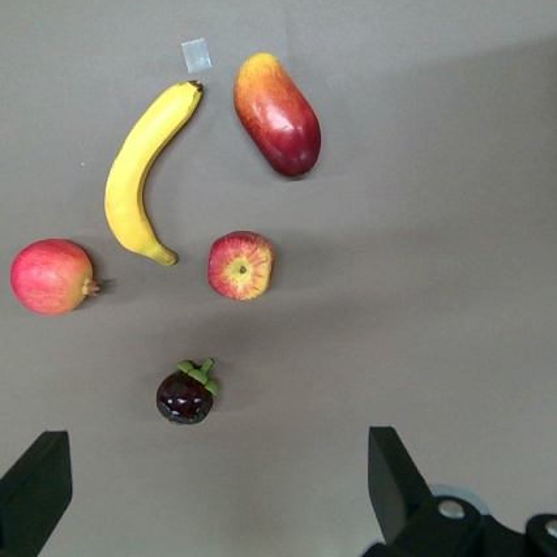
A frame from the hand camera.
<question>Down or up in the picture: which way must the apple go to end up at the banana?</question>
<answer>up</answer>
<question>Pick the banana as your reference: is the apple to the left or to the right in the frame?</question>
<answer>right</answer>
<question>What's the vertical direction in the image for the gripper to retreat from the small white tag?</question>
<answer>down</answer>
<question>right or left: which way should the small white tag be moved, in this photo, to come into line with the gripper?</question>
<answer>right</answer>
